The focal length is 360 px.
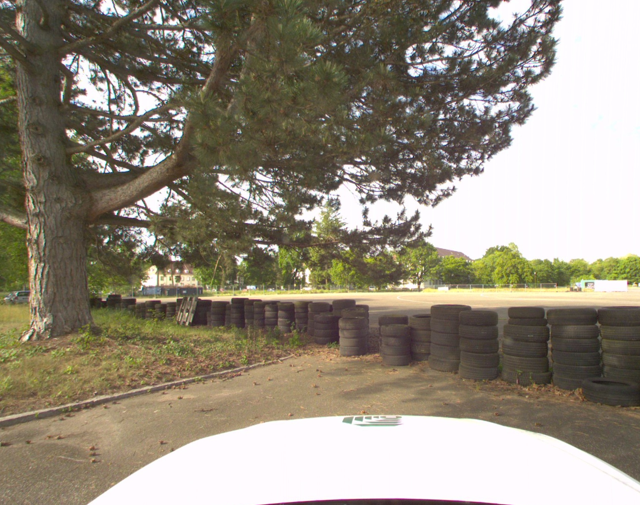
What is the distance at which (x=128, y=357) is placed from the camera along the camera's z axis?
6721mm

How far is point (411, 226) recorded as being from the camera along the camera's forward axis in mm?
11212

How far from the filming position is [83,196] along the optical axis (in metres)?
8.51

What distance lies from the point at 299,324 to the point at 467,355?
22.1 feet

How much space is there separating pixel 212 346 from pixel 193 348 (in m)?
0.66

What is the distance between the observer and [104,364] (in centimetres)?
635

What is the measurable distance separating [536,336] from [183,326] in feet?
38.1

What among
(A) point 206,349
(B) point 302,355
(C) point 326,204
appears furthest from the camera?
(C) point 326,204

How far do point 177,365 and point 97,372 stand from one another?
1.11 metres

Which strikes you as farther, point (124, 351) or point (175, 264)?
point (175, 264)

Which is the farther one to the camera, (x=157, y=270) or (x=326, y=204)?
(x=157, y=270)

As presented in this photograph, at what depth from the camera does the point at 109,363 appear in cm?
649

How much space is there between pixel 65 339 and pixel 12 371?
6.07ft

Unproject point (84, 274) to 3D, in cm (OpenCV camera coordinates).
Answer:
(-495, 49, 853)

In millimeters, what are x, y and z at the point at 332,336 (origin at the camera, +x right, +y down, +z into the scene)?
(394, 2177, 9417)

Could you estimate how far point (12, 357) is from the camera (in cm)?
672

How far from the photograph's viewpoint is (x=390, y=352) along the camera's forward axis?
674 cm

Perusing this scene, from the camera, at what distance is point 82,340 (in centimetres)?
752

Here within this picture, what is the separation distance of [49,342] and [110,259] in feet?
25.2

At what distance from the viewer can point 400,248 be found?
9.41m

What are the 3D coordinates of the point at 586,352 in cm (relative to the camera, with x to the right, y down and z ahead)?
(376, 137, 457)

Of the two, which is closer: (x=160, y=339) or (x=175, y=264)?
(x=160, y=339)

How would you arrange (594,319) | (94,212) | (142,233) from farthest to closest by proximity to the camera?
(142,233) → (94,212) → (594,319)
